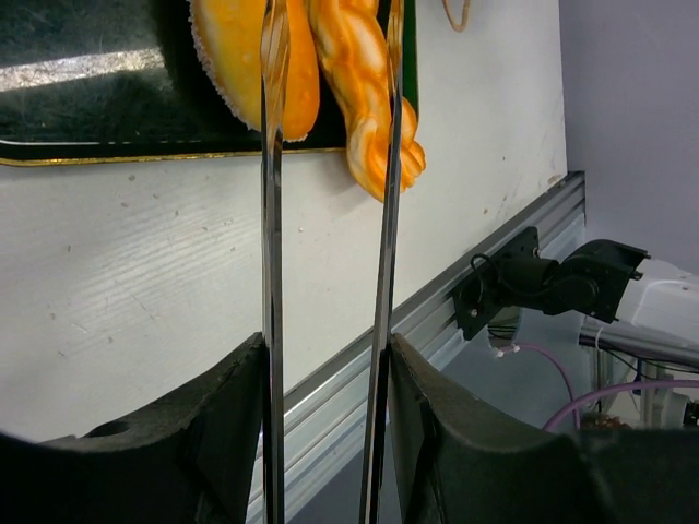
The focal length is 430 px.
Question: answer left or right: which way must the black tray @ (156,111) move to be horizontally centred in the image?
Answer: right

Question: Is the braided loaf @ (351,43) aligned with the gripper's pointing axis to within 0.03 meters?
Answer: Yes

